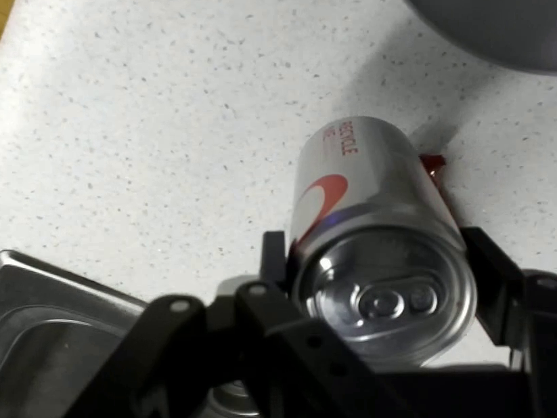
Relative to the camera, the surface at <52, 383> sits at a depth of 21.7 inches.
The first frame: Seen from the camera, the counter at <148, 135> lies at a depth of 11.4 inches.
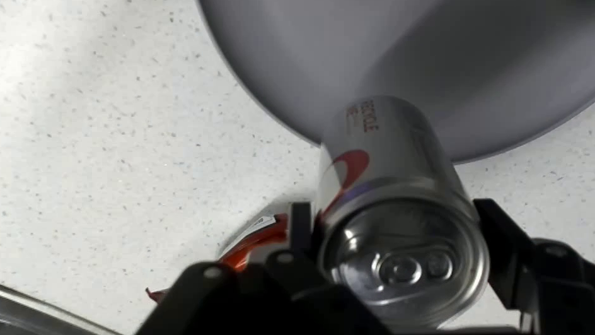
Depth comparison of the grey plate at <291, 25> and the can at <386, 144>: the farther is the grey plate.
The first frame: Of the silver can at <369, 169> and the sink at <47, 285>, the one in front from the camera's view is the silver can.
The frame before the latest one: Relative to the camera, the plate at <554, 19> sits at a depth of 9.6 inches.
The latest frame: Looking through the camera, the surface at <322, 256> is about 5.7 inches away.
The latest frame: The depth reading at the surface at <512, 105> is 11.2 inches.
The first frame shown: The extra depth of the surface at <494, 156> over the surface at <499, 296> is 6.4 inches.
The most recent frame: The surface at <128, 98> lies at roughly 11.3 inches from the camera.
